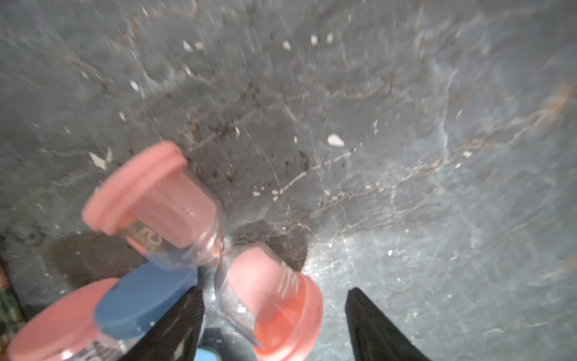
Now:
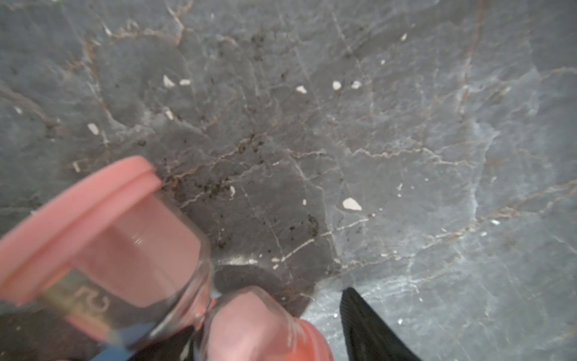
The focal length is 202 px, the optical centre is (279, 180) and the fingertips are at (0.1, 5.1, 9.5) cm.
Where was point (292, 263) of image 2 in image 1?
[289, 195]
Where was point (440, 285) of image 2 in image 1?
[423, 216]
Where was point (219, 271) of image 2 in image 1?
[230, 203]
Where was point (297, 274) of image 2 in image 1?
[294, 206]
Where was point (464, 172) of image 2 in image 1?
[431, 108]
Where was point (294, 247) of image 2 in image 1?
[289, 180]
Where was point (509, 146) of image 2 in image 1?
[468, 82]
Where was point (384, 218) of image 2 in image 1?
[364, 152]
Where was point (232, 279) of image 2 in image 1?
[240, 210]
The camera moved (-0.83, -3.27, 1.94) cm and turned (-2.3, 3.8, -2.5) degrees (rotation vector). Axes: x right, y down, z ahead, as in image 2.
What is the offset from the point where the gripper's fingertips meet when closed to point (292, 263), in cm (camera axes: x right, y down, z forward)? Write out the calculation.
Same point in image 1: (289, 195)
Lens distortion: small
Corrected for the turn = (289, 195) rotated by (2.3, -3.8, 2.5) degrees = (275, 187)
Disparity in y = 187 - 263 = -76 px
Pixels from centre = 187 - 180 = 7 px
Depth = (focal length * move down - pixels from centre * move ahead) / disparity = (202 * (-3.27) - 7 * 1.94) / (-76) = (-660.54 - 13.58) / (-76) = -674.12 / (-76) = 8.9 cm
Right of the camera: about 0.6 cm
Down from the camera: about 3.4 cm
From the fingertips = (right, down, depth) - fingertips = (0.6, 3.4, 8.9) - (0.1, 5.1, 9.5) = (0.5, -1.7, -0.6) cm
Between the fingers? maybe
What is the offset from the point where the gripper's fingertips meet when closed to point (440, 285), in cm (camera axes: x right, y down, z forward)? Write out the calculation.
Same point in image 1: (423, 216)
Lens distortion: small
Corrected for the turn = (423, 216) rotated by (2.3, -3.8, 2.5) degrees = (401, 212)
Disparity in y = 212 - 285 = -73 px
Pixels from centre = 212 - 180 = 32 px
Depth = (focal length * move down - pixels from centre * move ahead) / disparity = (202 * (-3.27) - 32 * 1.94) / (-73) = (-660.54 - 62.08) / (-73) = -722.62 / (-73) = 9.9 cm
Right of the camera: about 7.9 cm
Down from the camera: about 4.8 cm
From the fingertips = (right, down, depth) - fingertips = (7.9, 4.8, 9.9) - (0.1, 5.1, 9.5) = (7.8, -0.3, 0.4) cm
Between the fingers? no
